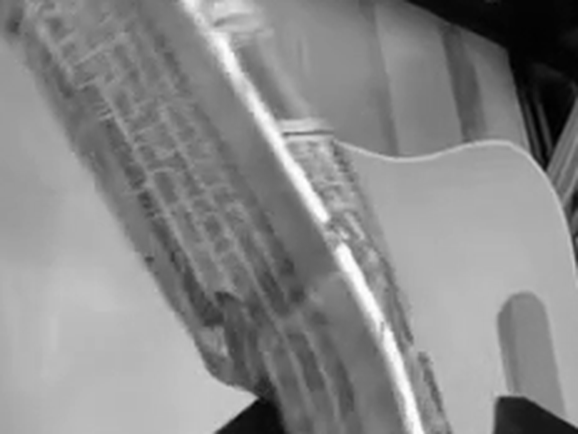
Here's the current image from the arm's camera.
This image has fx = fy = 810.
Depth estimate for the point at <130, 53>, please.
8.7cm.
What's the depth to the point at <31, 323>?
20.5cm.
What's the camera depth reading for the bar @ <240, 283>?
8.8cm.
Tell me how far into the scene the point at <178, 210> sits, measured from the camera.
9.0cm.
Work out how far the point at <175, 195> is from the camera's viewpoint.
9.0cm.
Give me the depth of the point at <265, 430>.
9.0cm.
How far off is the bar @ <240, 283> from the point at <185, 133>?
1.7cm.
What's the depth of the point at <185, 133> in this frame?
8.9cm.
